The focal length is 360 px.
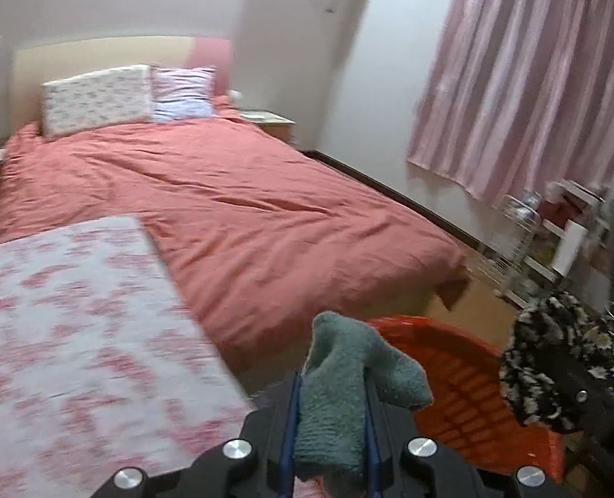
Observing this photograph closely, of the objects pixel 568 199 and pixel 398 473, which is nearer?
pixel 398 473

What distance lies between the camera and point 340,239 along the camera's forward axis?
1.071 metres

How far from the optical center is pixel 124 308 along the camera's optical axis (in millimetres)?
328

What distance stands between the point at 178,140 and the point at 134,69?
68.9 cm

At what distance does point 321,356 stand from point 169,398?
0.200 m

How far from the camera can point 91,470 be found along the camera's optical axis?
183 millimetres

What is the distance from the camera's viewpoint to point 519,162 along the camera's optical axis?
6.611 feet

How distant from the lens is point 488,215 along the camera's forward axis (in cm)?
233.4

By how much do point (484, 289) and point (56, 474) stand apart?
7.265 feet

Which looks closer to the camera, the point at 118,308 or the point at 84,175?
the point at 118,308

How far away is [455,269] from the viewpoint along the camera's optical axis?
1.241m

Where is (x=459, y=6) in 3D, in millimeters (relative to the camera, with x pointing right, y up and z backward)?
(1062, 1852, -2032)

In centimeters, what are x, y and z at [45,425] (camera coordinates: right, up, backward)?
(-20.9, -12.7, -19.8)

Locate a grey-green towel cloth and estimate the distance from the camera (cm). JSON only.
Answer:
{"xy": [350, 399], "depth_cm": 9.4}

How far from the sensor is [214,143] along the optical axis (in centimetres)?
173.9

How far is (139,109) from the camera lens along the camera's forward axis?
187.3cm

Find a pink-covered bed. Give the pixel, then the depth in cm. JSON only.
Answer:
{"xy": [240, 207], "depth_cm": 117.0}

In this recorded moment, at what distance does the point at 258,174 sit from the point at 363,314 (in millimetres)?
794

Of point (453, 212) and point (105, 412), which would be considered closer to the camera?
point (105, 412)
